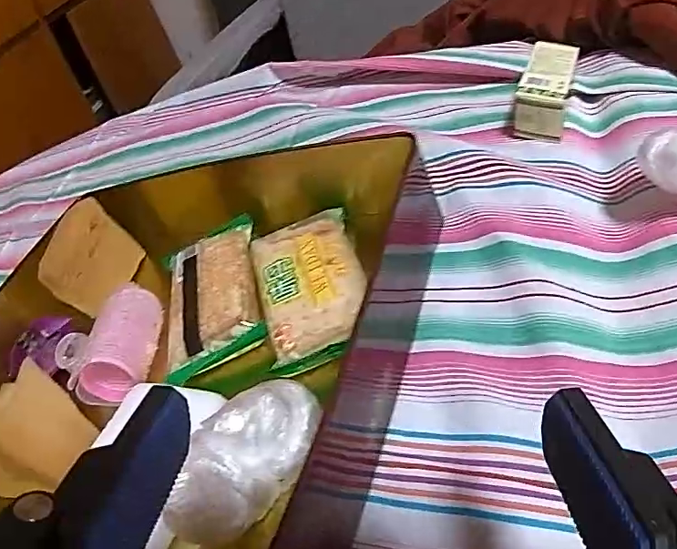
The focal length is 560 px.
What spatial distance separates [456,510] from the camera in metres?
0.180

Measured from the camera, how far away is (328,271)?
265mm

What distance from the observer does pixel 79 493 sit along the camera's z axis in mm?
81

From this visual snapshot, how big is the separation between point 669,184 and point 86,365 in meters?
0.290

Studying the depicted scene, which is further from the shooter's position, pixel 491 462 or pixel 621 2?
pixel 621 2

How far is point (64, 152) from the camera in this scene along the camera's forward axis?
0.664m

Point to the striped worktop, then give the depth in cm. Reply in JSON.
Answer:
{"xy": [641, 333], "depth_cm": 20.4}

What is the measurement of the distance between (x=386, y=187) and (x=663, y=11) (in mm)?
233

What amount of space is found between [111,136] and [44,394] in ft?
1.537

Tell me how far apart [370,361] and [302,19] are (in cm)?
93.4

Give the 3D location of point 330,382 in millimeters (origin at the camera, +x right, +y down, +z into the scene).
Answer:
(-4, 48, 245)

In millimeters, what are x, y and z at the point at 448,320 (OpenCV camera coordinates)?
(48, 21, 244)

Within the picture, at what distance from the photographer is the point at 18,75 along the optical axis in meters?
0.954

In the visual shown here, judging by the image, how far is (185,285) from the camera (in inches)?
12.06

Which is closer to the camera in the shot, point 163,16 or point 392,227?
point 392,227

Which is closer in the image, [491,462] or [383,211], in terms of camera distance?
[491,462]

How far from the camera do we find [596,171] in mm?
294

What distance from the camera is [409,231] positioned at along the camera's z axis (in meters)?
0.244
